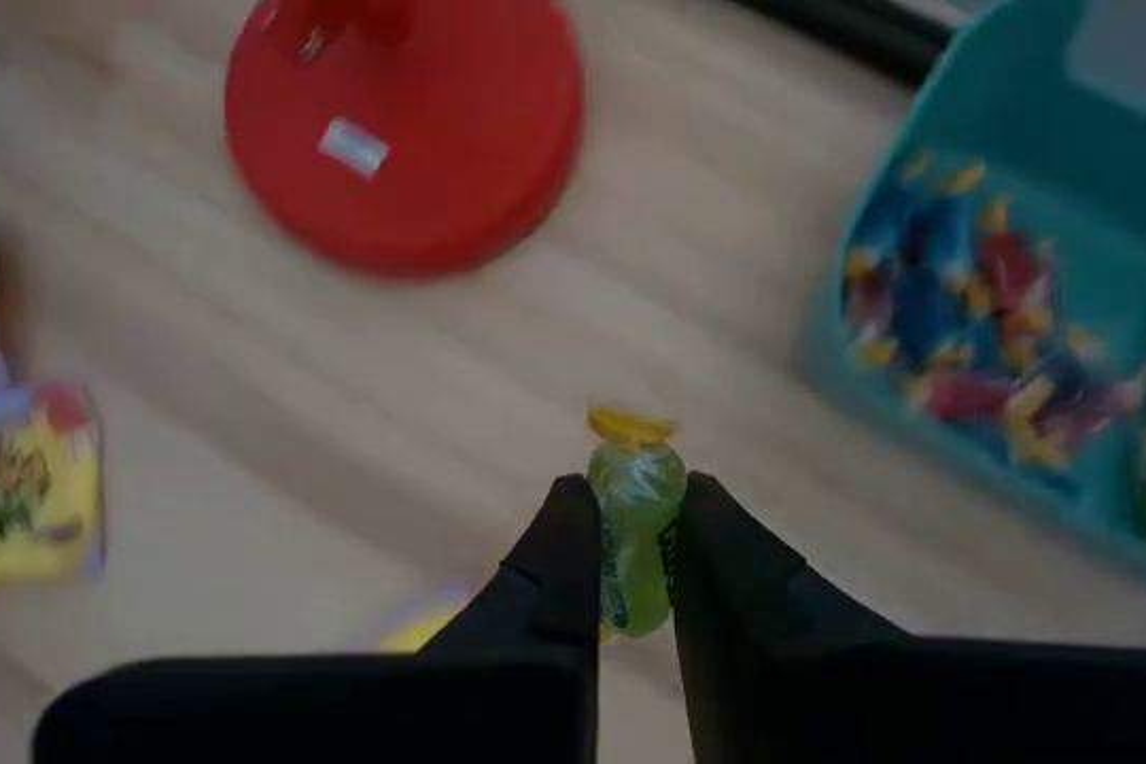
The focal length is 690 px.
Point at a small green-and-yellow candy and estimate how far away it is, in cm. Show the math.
Location: (633, 504)
Edges: (636, 414), (636, 635)
Size in pixels = 635 - 414 = 221 px
Physical size ≈ 3.4 cm
Depth = focal length * physical size / size in pixels = 690 * 3.4 / 221 = 10.6 cm
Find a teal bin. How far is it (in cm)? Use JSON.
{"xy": [1060, 253], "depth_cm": 26.6}
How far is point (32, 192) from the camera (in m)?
0.302
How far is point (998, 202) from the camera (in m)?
0.264
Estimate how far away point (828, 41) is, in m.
0.290
